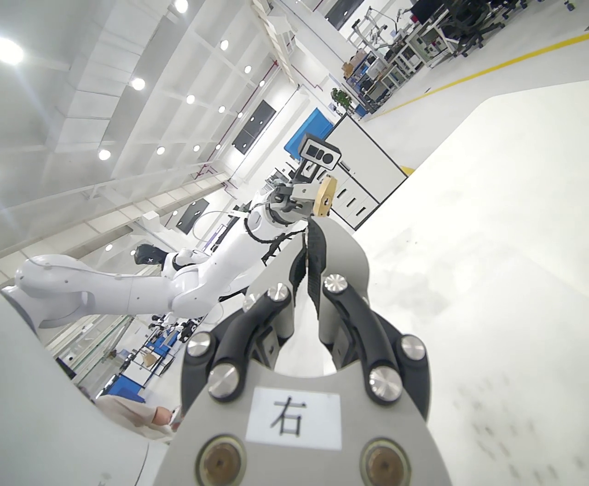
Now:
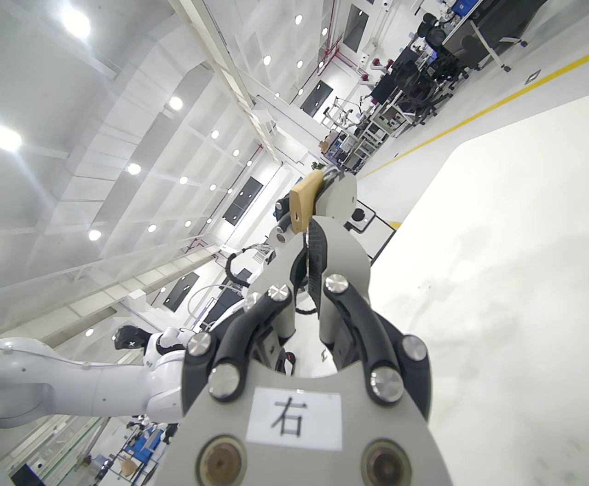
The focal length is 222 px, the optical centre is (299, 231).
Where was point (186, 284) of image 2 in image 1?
[197, 209]
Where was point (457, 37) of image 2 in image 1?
out of view
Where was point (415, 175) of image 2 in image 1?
[443, 117]
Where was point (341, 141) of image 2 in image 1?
[369, 64]
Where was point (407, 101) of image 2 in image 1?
[452, 25]
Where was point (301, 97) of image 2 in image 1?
[327, 3]
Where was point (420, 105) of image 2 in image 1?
[466, 32]
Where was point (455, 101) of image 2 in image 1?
[506, 34]
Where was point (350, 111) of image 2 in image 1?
[384, 27]
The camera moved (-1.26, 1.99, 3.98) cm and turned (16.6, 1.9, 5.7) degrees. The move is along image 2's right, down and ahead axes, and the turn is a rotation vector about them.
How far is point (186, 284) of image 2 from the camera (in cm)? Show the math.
Match in image 1: (197, 209)
Lens distortion: small
With the camera's turn undone = (197, 209) rotated by (-16.6, -1.9, -5.7) degrees = (187, 285)
Shift in x = 187 - 186 = 1 px, too small to triangulate
Estimated depth ≈ 627.7 cm
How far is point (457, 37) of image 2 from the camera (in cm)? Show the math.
Match in image 1: out of view, so can't triangulate
Estimated depth ≈ 282.0 cm
